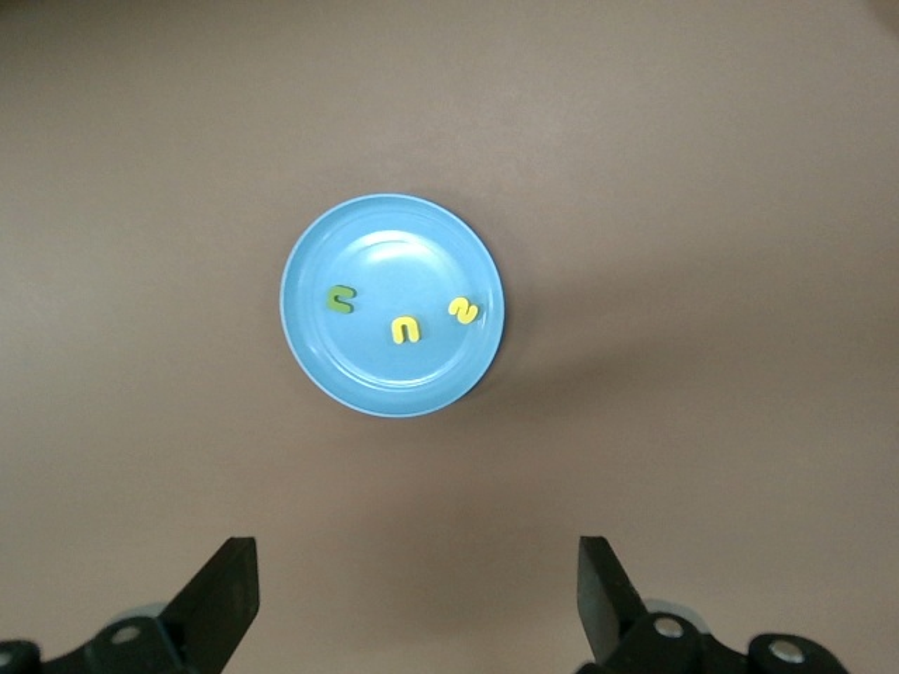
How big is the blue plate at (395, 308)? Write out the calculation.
Actual span ≈ 19.7 cm
Edges: (392, 194), (392, 416)
Span in the image = 416 - 194 = 222 px
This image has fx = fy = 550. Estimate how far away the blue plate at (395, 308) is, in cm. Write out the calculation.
Depth = focal length · actual span / span in the image = 550 · 19.7 / 222 = 48.8 cm
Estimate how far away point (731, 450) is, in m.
0.499
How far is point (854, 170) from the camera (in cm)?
43.8
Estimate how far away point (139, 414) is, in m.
0.547
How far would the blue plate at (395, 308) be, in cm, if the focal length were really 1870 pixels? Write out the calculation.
Depth = focal length · actual span / span in the image = 1870 · 19.7 / 222 = 165.9 cm
